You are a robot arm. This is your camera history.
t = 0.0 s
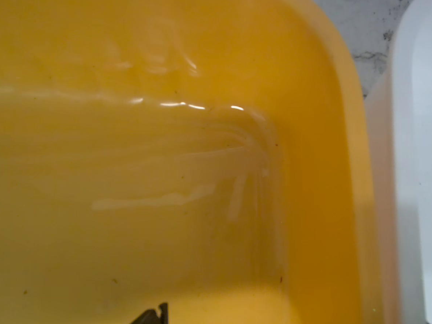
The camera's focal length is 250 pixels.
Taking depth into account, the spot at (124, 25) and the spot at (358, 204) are eleven centimetres apart.
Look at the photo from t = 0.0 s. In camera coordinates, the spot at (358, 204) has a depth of seven centimetres.
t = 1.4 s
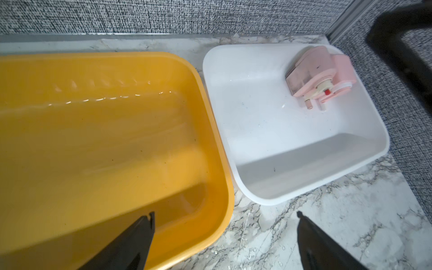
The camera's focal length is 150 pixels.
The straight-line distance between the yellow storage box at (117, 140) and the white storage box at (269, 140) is twenty-six centimetres.
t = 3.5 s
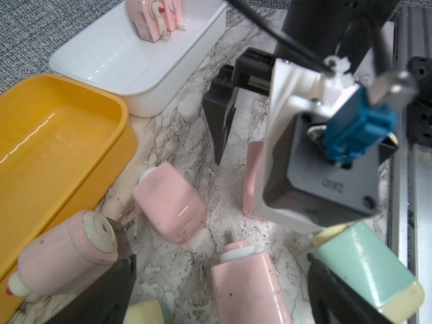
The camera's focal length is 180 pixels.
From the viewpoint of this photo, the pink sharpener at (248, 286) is fourteen centimetres away.
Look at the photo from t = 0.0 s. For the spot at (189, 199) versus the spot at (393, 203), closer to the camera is the spot at (393, 203).
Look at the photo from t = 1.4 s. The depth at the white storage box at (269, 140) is thirty centimetres.
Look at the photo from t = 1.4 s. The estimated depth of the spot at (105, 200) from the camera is twenty centimetres.
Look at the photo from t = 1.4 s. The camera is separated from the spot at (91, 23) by twenty-eight centimetres.
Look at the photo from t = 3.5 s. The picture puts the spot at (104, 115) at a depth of thirty-two centimetres.
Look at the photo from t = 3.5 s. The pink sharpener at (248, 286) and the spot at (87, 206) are twenty-two centimetres apart.
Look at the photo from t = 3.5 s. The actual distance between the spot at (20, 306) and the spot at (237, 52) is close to fifty-two centimetres.
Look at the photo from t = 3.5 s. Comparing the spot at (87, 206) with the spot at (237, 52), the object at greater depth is the spot at (237, 52).
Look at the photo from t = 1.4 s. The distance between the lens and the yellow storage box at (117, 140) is twenty-three centimetres.
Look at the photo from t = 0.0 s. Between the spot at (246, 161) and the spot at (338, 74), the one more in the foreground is the spot at (338, 74).
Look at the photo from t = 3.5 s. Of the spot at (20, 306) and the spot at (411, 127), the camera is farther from the spot at (411, 127).
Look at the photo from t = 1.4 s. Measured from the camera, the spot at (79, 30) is twenty-eight centimetres away.
